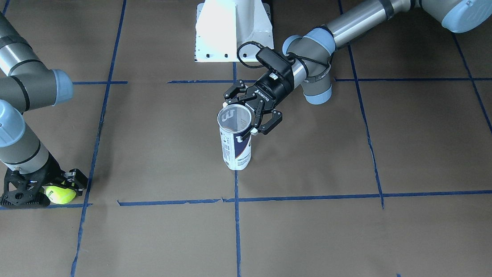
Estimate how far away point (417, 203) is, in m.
0.855
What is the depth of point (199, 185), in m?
0.844
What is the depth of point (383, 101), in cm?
98.8
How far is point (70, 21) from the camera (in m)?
1.067
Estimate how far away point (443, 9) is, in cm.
74.1
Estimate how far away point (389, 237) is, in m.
0.810
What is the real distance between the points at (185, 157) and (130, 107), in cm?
24.3
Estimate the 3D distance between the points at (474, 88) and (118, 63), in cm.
117.8
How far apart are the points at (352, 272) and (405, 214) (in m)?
0.227
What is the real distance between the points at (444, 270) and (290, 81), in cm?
61.2
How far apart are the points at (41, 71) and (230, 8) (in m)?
0.532
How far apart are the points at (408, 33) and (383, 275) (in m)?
0.863
